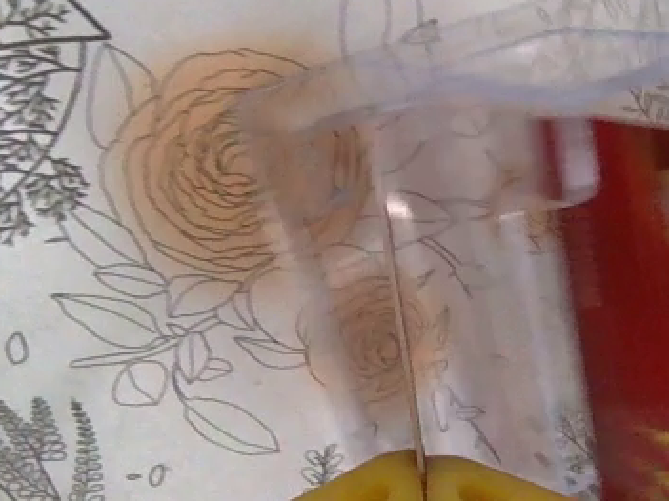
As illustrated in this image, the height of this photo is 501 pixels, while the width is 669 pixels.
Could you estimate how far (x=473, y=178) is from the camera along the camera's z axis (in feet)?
0.431

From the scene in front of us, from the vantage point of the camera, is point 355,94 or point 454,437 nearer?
point 355,94

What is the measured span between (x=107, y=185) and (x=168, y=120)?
0.046 feet

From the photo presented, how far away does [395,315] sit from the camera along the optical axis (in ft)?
0.458

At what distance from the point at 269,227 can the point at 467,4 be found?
0.051 meters

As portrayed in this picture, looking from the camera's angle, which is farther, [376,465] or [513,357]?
[513,357]

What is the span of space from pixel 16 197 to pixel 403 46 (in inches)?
2.57

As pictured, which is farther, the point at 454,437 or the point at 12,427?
the point at 454,437

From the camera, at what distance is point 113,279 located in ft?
0.414

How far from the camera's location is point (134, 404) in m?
0.135

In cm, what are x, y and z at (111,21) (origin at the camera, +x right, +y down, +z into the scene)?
(-3.3, -3.4, 11.2)

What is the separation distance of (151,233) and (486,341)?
0.066m

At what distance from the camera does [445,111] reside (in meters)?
0.127

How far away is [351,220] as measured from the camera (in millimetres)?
133

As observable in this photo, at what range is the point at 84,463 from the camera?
0.137m

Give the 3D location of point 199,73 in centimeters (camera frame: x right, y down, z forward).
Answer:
(-2.1, -2.8, 11.8)

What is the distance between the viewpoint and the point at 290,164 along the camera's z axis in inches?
4.97

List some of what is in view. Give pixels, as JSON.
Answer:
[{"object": "clear box", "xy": [467, 75]}]
